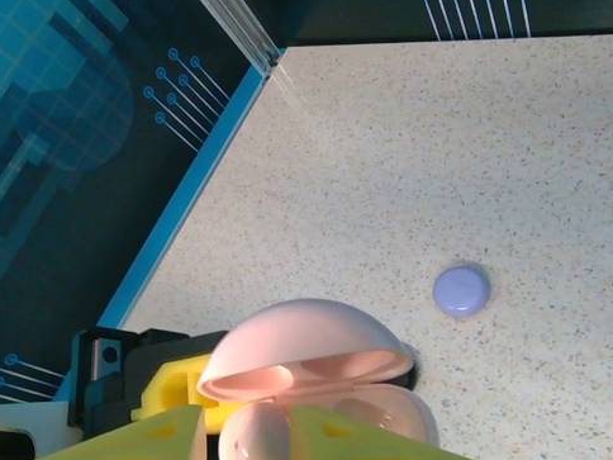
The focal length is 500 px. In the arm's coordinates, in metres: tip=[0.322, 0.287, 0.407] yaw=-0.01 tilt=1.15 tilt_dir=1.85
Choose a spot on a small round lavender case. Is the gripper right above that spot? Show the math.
Small round lavender case: at (461, 292)
Where the gripper would land: below the image
Offset right in the image ≈ -0.002 m
Offset up in the image ≈ 0.202 m
Image right, in the arm's axes = (cos(yaw), sin(yaw)) = (cos(-0.01), sin(-0.01)) = (1.000, -0.010)
Image up, in the arm's axes = (-sin(yaw), cos(yaw)) = (0.010, 1.000)
Move = offset right × image right + offset up × image up = -0.002 × (1.000, -0.010) + 0.202 × (0.010, 1.000) = (0.000, 0.202) m
New position = tip + move = (0.322, 0.287) + (0.000, 0.202) = (0.322, 0.489) m
Length of the move = √(0.000² + 0.202²) = 0.202 m
Lined up (within 0.02 m)? 0.202 ≥ 0.02, so no
